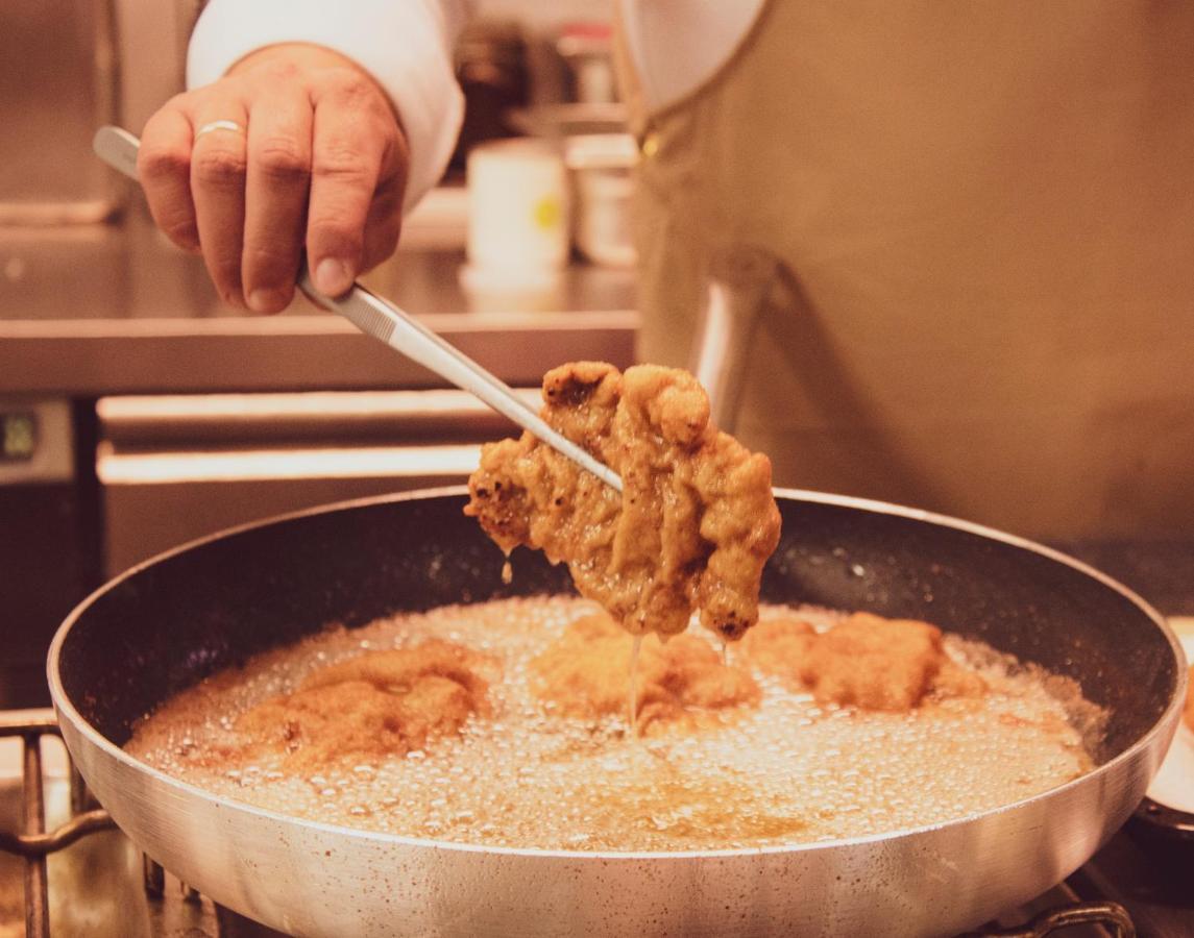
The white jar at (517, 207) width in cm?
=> 7.8
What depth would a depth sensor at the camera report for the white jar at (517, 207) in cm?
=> 164.4
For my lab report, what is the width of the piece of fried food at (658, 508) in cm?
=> 9.8
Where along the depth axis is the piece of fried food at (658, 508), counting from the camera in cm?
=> 75.5
